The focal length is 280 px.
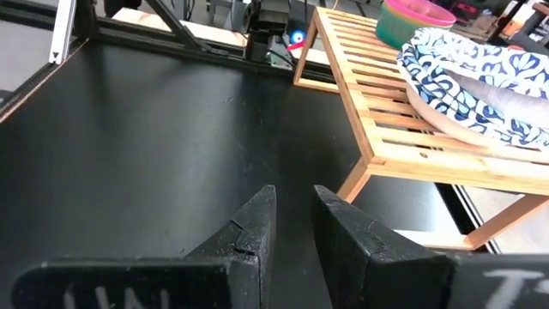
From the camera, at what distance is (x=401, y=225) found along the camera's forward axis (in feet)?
1.40

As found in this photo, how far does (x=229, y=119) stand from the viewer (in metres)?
0.51

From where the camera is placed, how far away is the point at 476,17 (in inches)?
159.50

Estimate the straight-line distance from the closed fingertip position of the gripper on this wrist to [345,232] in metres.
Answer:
0.04

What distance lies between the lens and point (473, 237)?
40.7cm

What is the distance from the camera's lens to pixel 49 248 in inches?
11.65

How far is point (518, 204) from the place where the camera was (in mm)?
349

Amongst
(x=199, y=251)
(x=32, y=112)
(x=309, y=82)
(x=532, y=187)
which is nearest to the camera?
(x=199, y=251)

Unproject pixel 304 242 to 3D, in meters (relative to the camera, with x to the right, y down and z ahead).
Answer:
(0.042, 0.117, 0.370)

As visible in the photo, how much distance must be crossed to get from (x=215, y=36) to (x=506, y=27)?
402.5cm

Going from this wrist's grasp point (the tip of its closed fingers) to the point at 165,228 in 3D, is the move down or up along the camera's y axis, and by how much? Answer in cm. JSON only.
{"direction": "down", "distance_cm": 7.3}

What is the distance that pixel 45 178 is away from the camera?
34.8 cm

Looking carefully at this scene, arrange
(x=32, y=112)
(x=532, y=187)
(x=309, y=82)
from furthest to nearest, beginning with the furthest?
(x=309, y=82), (x=32, y=112), (x=532, y=187)

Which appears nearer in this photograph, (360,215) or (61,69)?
(360,215)

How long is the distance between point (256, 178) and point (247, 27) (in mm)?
348

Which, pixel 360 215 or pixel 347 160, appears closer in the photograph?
pixel 360 215

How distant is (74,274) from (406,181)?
1.753 ft

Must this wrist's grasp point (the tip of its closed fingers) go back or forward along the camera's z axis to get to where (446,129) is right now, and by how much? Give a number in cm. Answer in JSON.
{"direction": "forward", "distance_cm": 18.2}

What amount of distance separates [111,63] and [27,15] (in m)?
0.20

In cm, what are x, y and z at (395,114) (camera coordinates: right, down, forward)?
(14.1, -4.5, 32.1)

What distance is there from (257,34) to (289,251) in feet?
1.49

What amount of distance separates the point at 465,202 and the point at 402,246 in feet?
1.71

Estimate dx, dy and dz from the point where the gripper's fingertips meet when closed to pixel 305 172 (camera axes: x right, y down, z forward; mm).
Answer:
(44, 11, 350)

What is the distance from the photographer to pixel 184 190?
38.4 cm

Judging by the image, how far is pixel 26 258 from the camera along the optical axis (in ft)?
0.93

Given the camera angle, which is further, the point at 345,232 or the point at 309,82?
the point at 309,82

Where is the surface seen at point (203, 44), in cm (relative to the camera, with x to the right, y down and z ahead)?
(-15.2, -24.3, 61.9)
